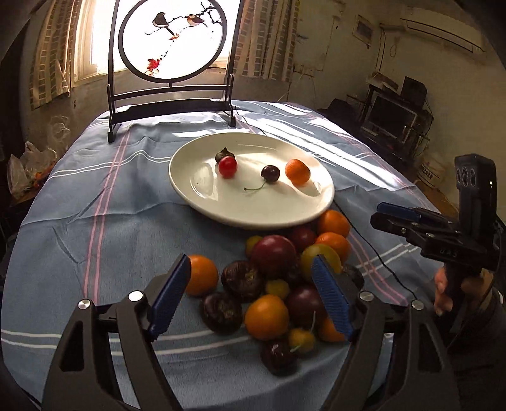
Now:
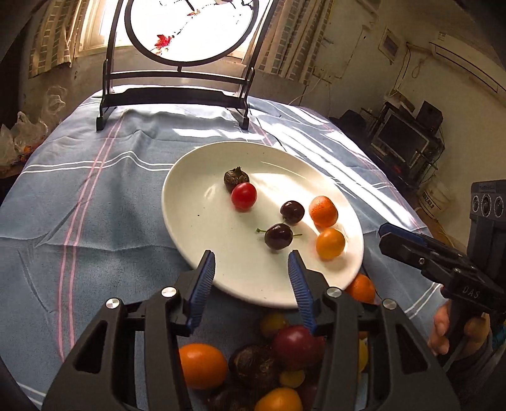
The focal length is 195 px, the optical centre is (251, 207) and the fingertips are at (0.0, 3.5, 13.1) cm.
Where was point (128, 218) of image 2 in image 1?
[145, 191]
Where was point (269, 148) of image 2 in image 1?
[250, 134]
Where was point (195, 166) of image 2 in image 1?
[191, 152]
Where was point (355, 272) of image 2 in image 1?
[325, 208]
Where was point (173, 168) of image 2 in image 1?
[174, 156]
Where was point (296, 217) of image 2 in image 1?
[273, 176]
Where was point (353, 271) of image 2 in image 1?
[323, 207]
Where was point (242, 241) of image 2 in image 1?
[233, 195]
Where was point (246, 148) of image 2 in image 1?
[231, 136]
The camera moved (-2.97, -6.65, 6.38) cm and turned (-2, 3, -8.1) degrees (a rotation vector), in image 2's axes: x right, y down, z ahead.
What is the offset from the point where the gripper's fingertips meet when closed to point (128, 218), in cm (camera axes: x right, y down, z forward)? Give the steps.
Match in image 1: (145, 191)
Lens distortion: too large to triangulate
Estimated depth ≈ 17.7 cm
Right of the camera ≈ -13.0 cm
Down from the camera ≈ 1.1 cm
Offset = (right, down, depth) - fingertips = (-13.0, 1.1, 17.7) - (0.0, 3.5, 13.1) = (-13.0, -2.4, 4.6) cm
Between the fingers? no
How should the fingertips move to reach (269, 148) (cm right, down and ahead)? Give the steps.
Match in image 1: (250, 134)
Lens distortion: too large to triangulate
Estimated depth ≈ 31.9 cm
Right of the camera ≈ 3.1 cm
Down from the camera ≈ -10.0 cm
Offset = (right, down, depth) - fingertips = (3.1, -10.0, 31.9) - (0.0, 3.5, 13.1) = (3.1, -13.5, 18.8) cm
Between the fingers? no
